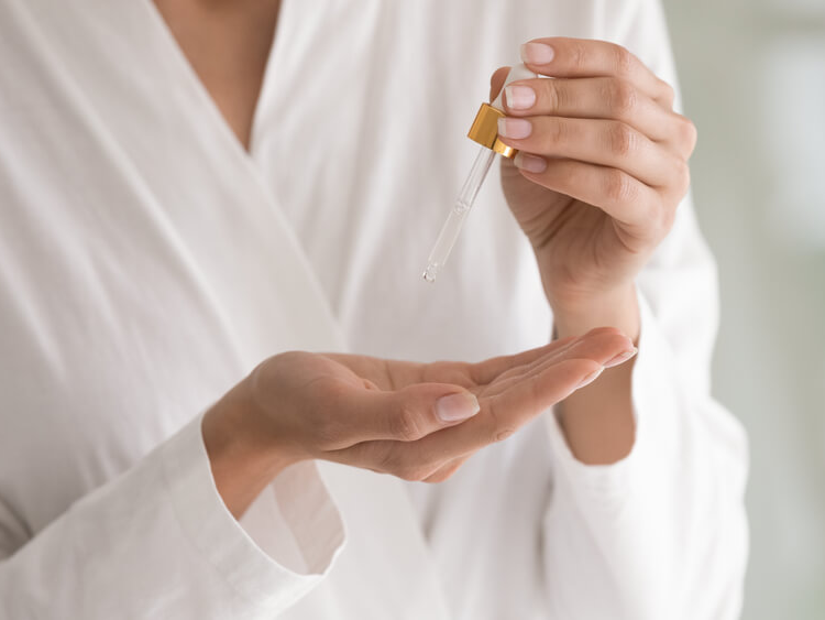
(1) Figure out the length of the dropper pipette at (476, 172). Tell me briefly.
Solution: About 9.0 centimeters.
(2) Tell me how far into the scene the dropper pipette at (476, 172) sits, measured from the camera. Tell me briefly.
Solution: Roughly 55.1 centimeters.
